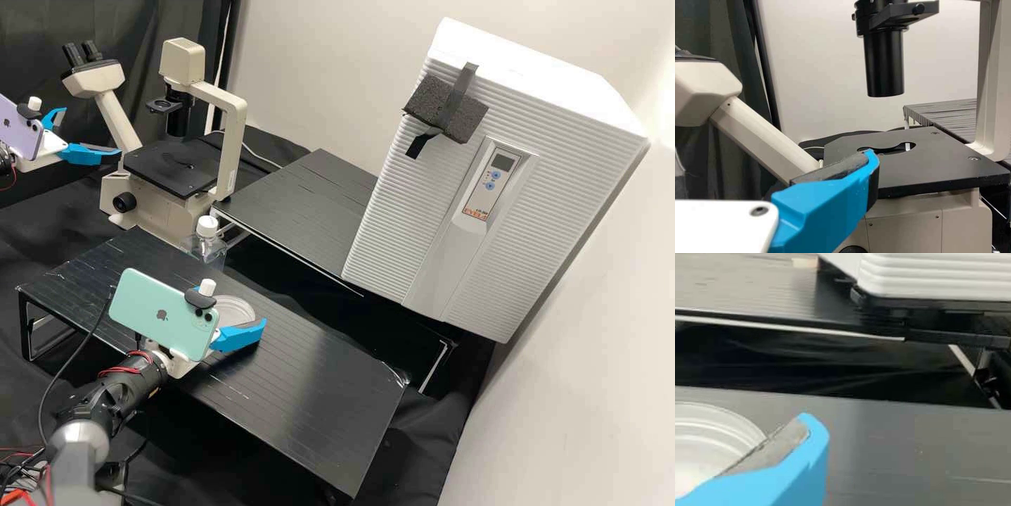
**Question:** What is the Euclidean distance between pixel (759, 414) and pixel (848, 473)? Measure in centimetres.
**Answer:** approx 6.9 centimeters

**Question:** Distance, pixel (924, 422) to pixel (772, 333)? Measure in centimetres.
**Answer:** They're about 67.3 centimeters apart.

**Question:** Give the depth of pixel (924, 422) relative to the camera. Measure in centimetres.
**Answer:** Roughly 26.3 centimeters.

